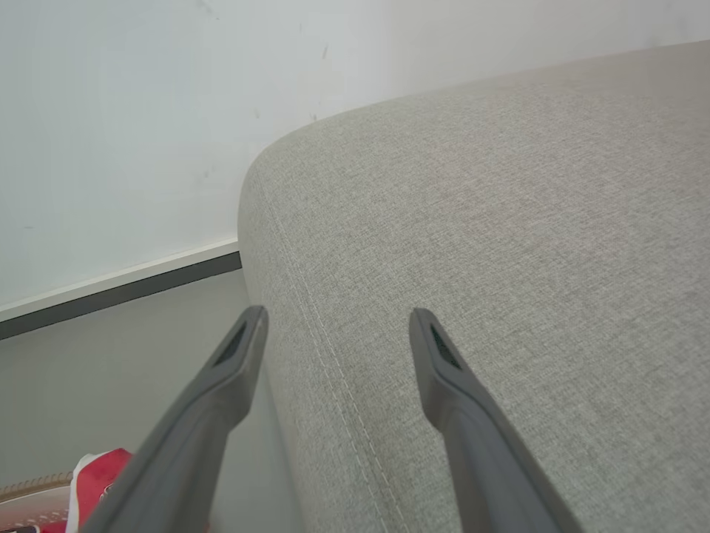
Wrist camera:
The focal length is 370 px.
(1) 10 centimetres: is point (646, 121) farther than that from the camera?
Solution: Yes.
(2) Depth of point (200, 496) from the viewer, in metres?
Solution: 0.062 metres.
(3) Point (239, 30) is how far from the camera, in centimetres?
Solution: 50.3 centimetres.
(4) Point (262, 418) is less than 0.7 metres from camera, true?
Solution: Yes.
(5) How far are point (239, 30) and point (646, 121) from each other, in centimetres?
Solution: 48.7 centimetres.
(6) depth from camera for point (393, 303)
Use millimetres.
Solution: 186 millimetres.
